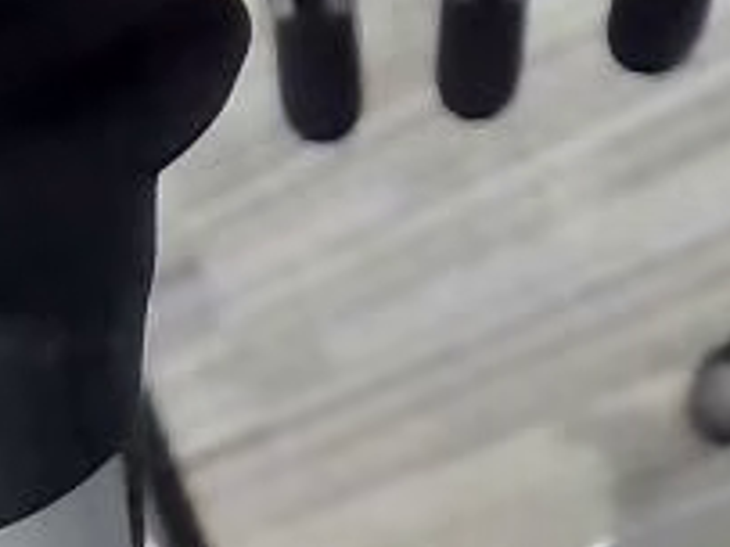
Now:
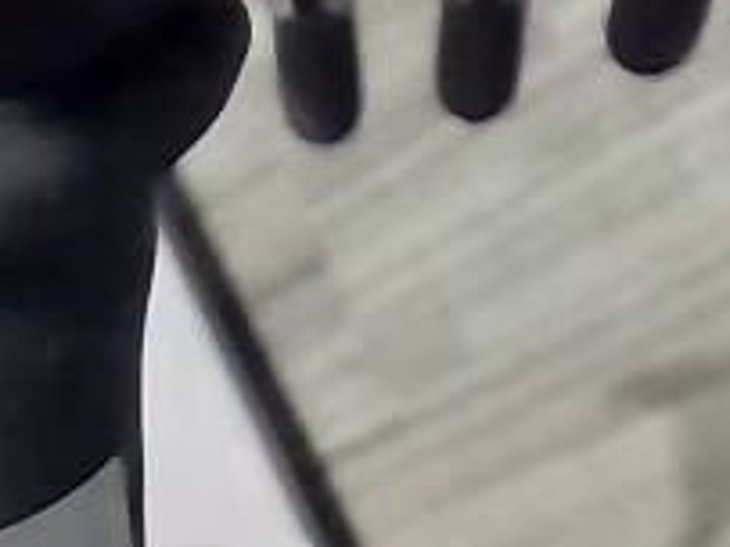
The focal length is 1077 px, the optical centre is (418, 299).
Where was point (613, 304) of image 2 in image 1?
[470, 331]
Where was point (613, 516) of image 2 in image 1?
[454, 538]
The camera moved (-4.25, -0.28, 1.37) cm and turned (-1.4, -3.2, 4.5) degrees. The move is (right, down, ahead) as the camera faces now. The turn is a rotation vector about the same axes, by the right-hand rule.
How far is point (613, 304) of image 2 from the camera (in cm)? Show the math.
Same point in image 1: (470, 331)
Lens distortion: small
Without the rotation = (470, 331) rotated by (1.4, 3.2, -4.5) degrees = (532, 298)
Disparity in x = 532 - 613 = -81 px
Pixels from centre = 532 - 418 = 114 px
Depth = (focal length · move right - pixels from centre · move ahead) / disparity = (1077 · (-4.25) - 114 · 1.37) / (-81) = (-4577.25 - 156.18) / (-81) = -4733.43 / (-81) = 58.4 cm
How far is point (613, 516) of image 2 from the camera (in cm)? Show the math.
Same point in image 1: (454, 538)
Lens distortion: small
Without the rotation = (454, 538) rotated by (1.4, 3.2, -4.5) degrees = (532, 506)
Disparity in x = 532 - 613 = -81 px
Pixels from centre = 532 - 418 = 114 px
Depth = (focal length · move right - pixels from centre · move ahead) / disparity = (1077 · (-4.25) - 114 · 1.37) / (-81) = (-4577.25 - 156.18) / (-81) = -4733.43 / (-81) = 58.4 cm
